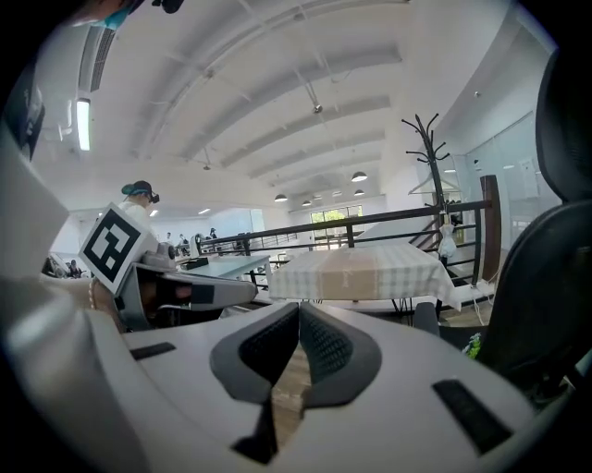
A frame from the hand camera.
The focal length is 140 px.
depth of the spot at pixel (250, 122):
240 centimeters.
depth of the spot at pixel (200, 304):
11 centimeters.
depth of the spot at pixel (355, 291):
71 centimeters.
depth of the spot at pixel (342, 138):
312 centimeters.
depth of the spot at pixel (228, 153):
320 centimeters.
